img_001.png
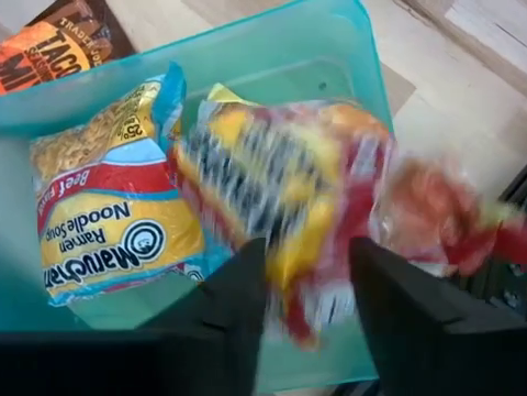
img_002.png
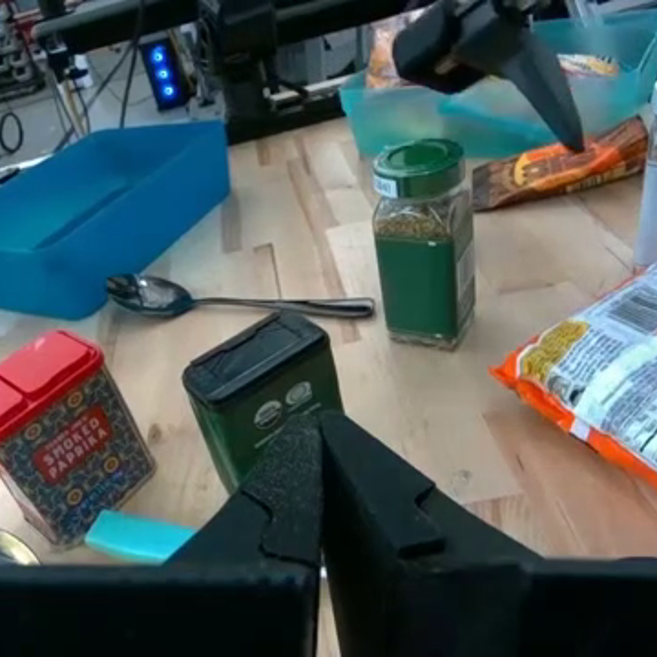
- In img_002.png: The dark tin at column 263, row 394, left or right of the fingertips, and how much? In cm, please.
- Left by 0.9 centimetres
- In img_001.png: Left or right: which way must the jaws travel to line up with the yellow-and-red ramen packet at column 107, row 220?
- Left
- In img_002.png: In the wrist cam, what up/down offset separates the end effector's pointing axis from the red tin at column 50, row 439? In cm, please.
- Down by 7.6 centimetres
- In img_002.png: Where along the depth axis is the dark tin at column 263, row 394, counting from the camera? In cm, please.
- 23.0 centimetres
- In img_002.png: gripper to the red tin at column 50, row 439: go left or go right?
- Left
